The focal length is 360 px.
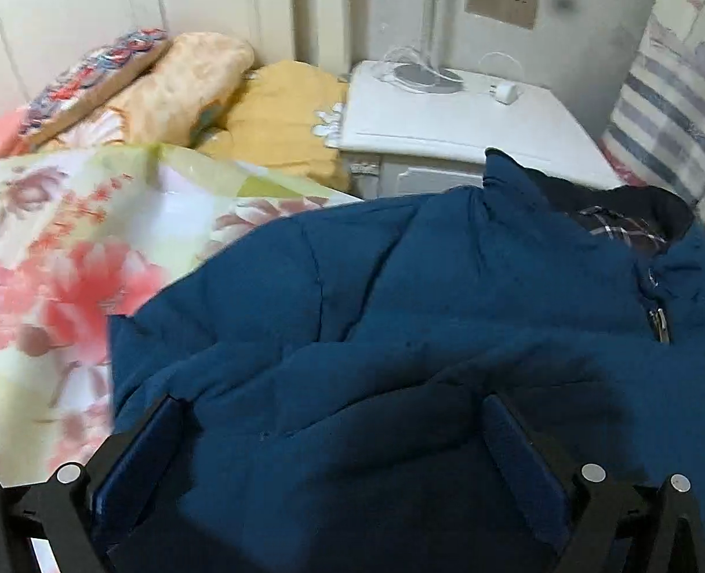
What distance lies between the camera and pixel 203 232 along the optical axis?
0.20 metres

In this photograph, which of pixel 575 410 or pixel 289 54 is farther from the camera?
pixel 289 54

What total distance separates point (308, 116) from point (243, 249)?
50.7 cm

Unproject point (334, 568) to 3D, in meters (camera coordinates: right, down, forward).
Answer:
(-0.004, 0.077, 0.076)

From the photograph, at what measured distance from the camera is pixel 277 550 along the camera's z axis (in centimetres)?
7.9

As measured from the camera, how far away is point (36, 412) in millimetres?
116

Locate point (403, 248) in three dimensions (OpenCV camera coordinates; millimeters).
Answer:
(24, -18, 166)

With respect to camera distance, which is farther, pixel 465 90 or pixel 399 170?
pixel 465 90

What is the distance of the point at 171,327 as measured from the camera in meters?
0.14

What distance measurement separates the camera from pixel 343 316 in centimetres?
14.4

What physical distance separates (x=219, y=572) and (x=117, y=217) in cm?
19.6

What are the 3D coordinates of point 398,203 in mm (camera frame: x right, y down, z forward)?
(25, -46, 195)

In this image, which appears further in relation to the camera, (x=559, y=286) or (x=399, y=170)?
(x=399, y=170)

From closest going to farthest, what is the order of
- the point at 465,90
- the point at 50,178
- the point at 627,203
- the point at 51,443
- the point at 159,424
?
1. the point at 159,424
2. the point at 51,443
3. the point at 50,178
4. the point at 627,203
5. the point at 465,90

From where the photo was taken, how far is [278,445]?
101 millimetres

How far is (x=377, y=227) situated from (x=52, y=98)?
699mm

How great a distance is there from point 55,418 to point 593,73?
1160mm

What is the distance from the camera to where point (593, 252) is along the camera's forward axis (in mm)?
165

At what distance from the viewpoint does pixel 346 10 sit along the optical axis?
62.0 cm

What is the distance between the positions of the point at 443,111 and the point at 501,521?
0.66 metres

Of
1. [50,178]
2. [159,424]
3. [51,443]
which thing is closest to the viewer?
[159,424]

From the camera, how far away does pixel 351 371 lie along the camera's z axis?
11.1 centimetres

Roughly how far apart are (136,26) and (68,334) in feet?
3.03
